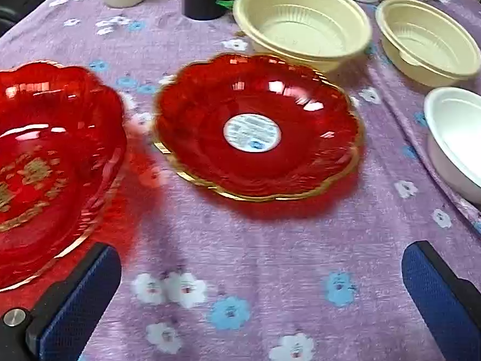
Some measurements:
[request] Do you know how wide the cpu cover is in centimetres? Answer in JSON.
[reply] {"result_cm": null}
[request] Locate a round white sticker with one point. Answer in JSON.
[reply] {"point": [256, 126]}
